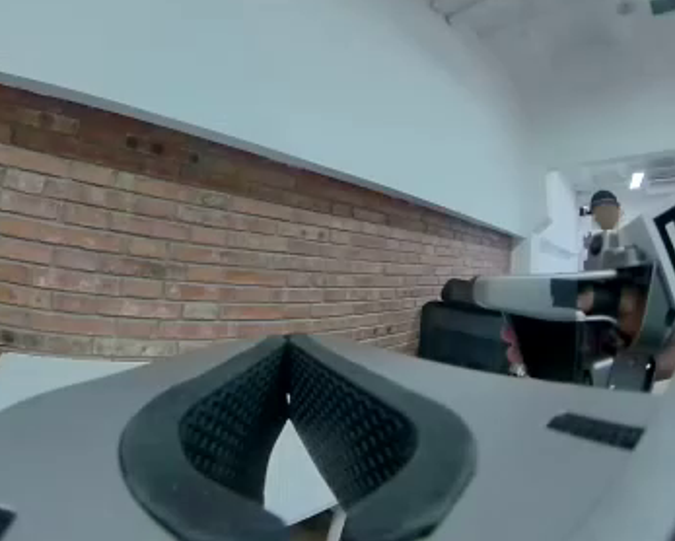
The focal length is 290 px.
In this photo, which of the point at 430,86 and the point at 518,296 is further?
the point at 430,86

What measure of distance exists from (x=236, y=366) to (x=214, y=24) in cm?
94.1

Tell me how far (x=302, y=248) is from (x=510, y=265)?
2.767 meters

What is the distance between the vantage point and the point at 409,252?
5.263 feet

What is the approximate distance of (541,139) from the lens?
298.3 centimetres

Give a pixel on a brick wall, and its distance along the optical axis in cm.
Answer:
(96, 253), 62.9 cm

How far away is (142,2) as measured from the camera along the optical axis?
0.451 meters

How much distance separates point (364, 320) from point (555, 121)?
11.435 ft

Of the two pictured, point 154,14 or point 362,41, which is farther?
point 362,41

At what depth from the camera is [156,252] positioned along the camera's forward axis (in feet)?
2.433

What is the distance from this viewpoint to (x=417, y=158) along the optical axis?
1.353 meters

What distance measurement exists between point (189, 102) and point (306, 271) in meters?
0.722

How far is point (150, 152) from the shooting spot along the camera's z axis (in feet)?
2.232

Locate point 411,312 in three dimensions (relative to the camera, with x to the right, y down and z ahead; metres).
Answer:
(0.410, 0.237, 1.673)

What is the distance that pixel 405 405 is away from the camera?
0.246 feet

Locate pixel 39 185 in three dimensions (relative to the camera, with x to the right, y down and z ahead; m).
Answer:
(-0.748, -0.176, 0.495)

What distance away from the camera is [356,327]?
135.9 centimetres

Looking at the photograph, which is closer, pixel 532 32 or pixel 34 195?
pixel 34 195
